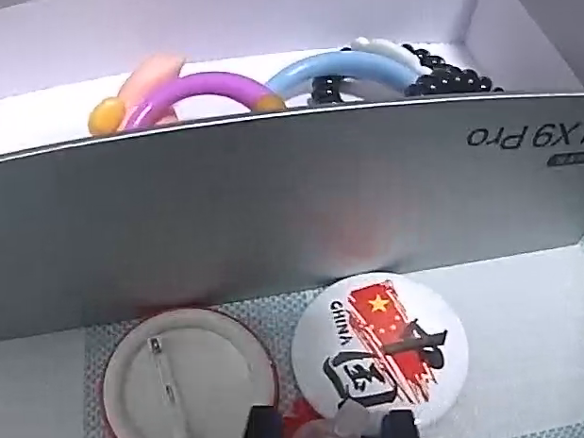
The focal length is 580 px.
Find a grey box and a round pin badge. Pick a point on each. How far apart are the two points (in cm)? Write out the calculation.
Grey box: at (16, 225), depth: about 9.8 cm
Round pin badge: at (383, 344), depth: about 13.6 cm
Difference in the image plane: about 7.6 cm
Depth difference = 13.6 - 9.8 = 3.8 cm
Straight-line distance = sqrt(difference in the image plane^2 + depth difference^2) = sqrt(7.6^2 + 3.8^2) = 8.5 cm
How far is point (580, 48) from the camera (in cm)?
13.9
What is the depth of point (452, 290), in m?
0.15
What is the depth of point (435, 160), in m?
0.11
